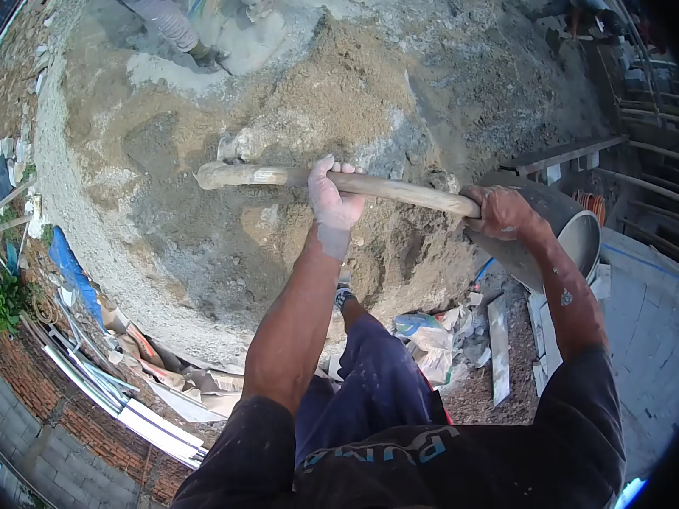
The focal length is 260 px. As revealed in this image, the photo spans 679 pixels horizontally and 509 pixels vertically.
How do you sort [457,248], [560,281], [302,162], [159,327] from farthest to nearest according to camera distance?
1. [457,248]
2. [159,327]
3. [302,162]
4. [560,281]

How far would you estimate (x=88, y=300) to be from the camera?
130.0 centimetres

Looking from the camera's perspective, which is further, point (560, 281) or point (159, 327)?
point (159, 327)

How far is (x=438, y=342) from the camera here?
1.45m

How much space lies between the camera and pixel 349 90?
28.14 inches

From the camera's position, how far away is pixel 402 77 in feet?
2.56

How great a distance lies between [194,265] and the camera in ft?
2.75

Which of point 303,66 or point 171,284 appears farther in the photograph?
point 171,284

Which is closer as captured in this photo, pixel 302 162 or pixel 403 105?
pixel 302 162

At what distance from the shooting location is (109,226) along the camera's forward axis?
0.64 m

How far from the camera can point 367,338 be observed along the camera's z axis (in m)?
0.64

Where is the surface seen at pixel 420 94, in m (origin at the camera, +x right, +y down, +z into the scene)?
(0.430, -0.809, 1.110)

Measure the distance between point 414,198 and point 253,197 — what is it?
0.34m

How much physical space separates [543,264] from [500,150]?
1.32 m

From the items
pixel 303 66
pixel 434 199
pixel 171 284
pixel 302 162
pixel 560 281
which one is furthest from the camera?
pixel 171 284

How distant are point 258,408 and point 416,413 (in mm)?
375

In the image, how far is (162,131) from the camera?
594 millimetres

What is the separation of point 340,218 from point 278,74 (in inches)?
25.25

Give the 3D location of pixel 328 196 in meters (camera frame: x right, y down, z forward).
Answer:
(-0.015, -0.084, 0.373)

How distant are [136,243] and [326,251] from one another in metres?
0.74

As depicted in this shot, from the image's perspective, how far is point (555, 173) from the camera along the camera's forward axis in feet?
4.13

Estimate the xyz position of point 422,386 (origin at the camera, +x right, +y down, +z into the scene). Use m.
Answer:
(0.189, 0.292, 0.509)

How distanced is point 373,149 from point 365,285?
52.7 cm
